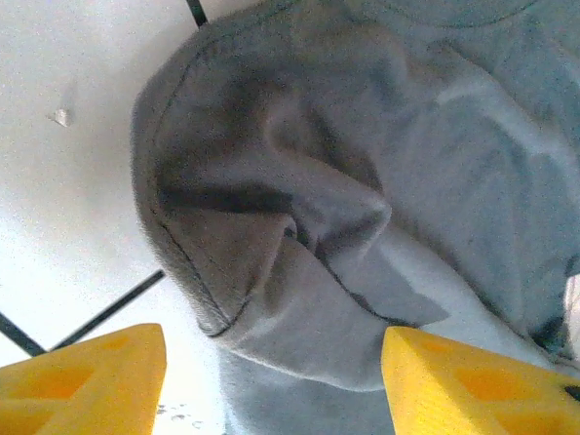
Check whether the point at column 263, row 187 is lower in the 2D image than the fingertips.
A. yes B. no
B. no
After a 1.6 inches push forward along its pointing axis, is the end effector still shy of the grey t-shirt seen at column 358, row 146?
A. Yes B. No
A. Yes
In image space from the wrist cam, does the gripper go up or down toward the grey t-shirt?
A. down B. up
B. up
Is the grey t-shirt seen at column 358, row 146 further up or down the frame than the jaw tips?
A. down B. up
B. up
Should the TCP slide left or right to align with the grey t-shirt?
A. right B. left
A. right
